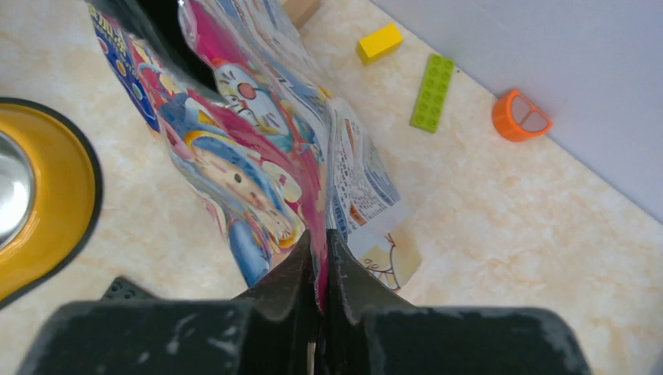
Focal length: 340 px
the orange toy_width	6.0 centimeters
